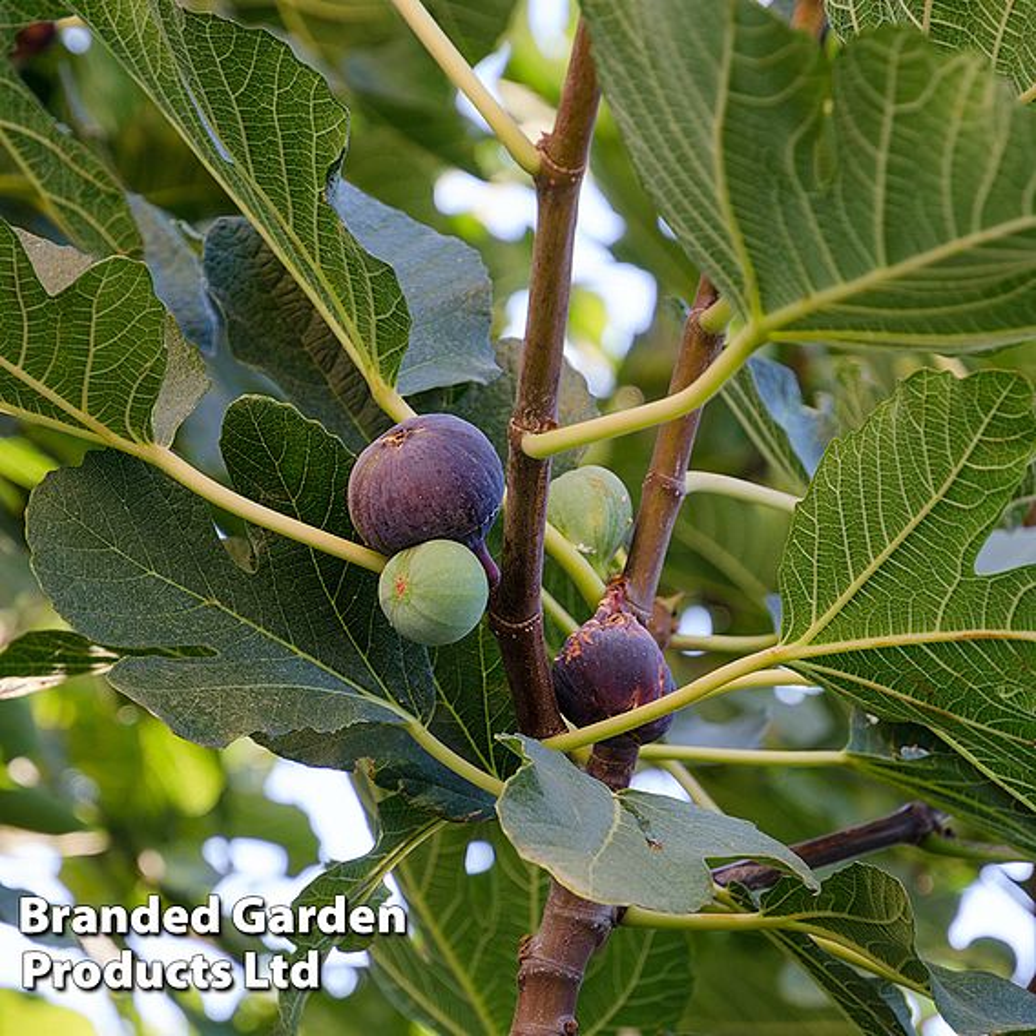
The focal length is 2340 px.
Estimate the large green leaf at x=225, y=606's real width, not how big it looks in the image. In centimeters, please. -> 14.7 cm
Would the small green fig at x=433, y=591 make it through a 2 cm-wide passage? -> No
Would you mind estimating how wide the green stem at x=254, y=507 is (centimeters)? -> 0.6 cm
